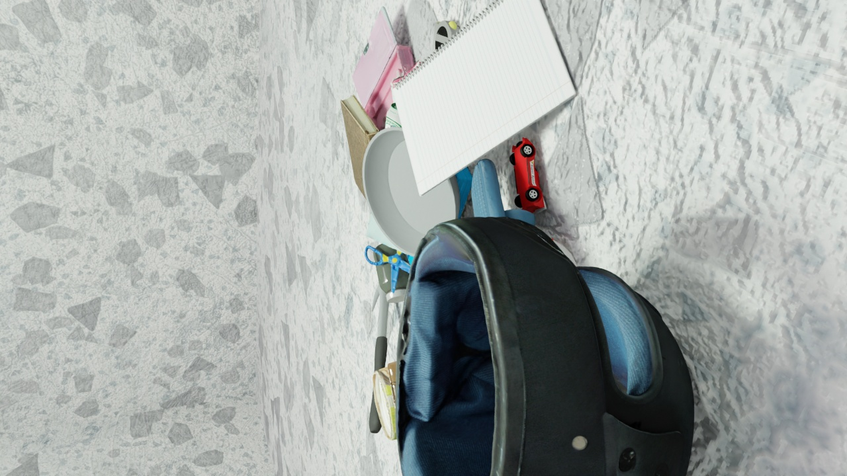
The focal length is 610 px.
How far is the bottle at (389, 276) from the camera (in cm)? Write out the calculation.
Edge pixels: (388, 246), (388, 302)
Actual span ≈ 10.7 cm
Span in the image = 302 − 246 = 56 px
Distance from the camera = focal length × actual span / span in the image = 610 × 10.7 / 56 = 116.6 cm
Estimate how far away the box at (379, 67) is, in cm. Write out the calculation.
Edge pixels: (382, 8), (378, 128)
Actual span ≈ 23.1 cm
Span in the image = √((382 − 378)² + (128 − 8)²) = 120 px
Distance from the camera = focal length × actual span / span in the image = 610 × 23.1 / 120 = 117.4 cm
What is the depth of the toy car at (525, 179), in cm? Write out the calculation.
Edge pixels: (522, 138), (534, 213)
Actual span ≈ 9.2 cm
Span in the image = √((534 − 522)² + (213 − 138)²) = 76 px
Distance from the camera = focal length × actual span / span in the image = 610 × 9.2 / 76 = 73.8 cm
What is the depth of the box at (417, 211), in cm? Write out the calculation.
Edge pixels: (364, 155), (459, 216)
Actual span ≈ 18.5 cm
Span in the image = √((459 − 364)² + (216 − 155)²) = 113 px
Distance from the camera = focal length × actual span / span in the image = 610 × 18.5 / 113 = 99.9 cm
